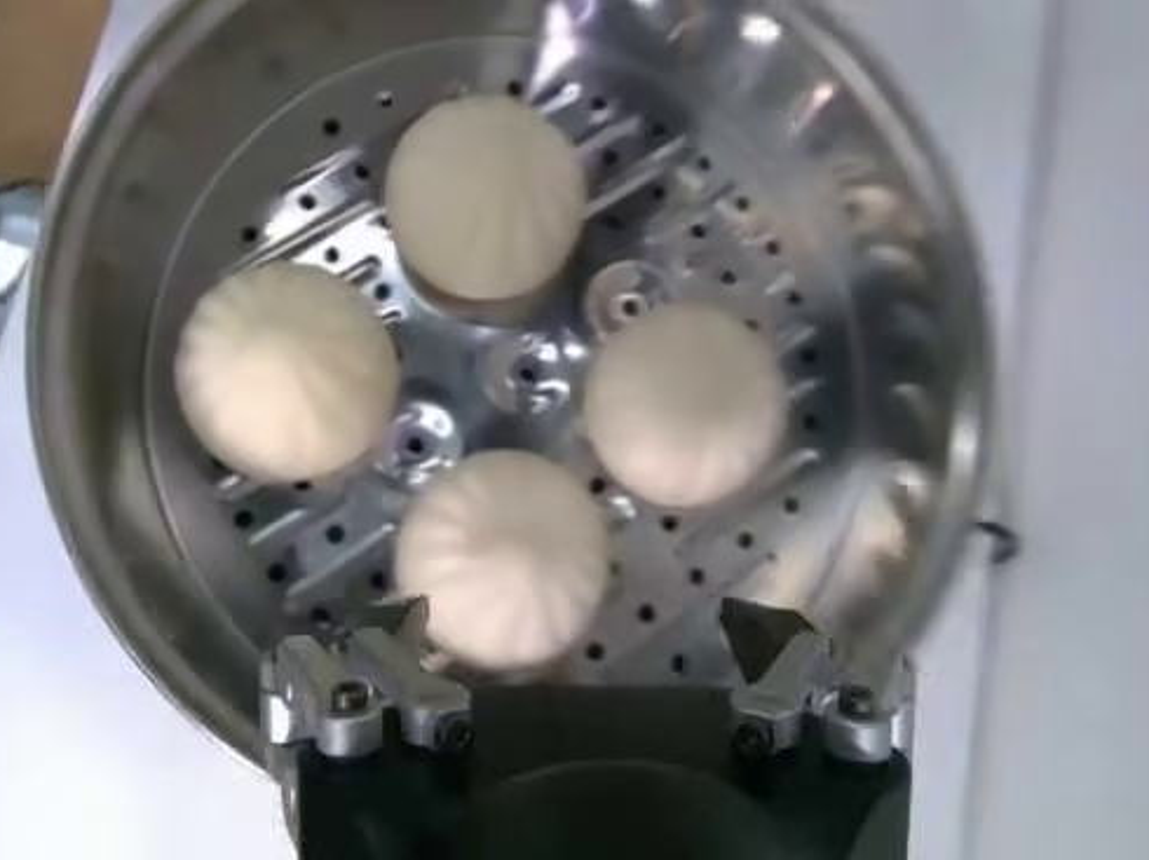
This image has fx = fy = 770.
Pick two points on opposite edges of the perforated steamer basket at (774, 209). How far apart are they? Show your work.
Actual size ≈ 29.5 cm
Edges: (34, 401), (981, 283)
Size in the image = √((981 − 34)² + (401 − 283)²) = 954 px
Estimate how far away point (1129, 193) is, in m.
0.517
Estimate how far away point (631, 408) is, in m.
0.269
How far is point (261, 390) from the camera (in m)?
0.247
